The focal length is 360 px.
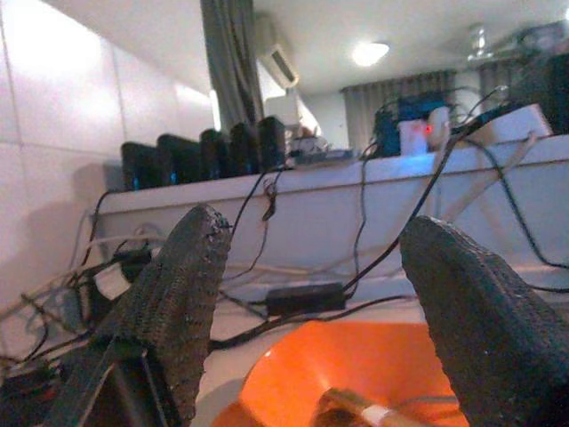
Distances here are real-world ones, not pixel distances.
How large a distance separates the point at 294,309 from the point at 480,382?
519 millimetres

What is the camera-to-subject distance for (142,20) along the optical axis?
946 millimetres

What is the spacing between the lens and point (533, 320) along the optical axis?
0.198 feet

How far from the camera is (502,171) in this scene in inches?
19.65

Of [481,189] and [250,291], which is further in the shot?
[250,291]

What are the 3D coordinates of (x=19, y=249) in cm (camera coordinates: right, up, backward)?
(-43.3, -4.9, -57.4)

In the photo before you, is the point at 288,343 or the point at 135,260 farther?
the point at 135,260

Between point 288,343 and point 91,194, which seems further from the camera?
point 91,194

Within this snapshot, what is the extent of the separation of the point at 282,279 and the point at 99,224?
0.386 meters

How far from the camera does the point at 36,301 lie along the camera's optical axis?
22.91 inches

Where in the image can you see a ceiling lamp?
(371, 54)

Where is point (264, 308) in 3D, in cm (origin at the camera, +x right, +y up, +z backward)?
(-3.8, -15.0, -60.3)

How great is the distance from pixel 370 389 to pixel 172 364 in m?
0.299

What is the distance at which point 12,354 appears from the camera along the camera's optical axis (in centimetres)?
53.9

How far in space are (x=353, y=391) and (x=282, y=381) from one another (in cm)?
6.0

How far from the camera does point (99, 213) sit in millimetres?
695

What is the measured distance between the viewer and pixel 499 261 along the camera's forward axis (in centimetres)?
7.3

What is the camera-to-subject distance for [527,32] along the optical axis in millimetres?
776
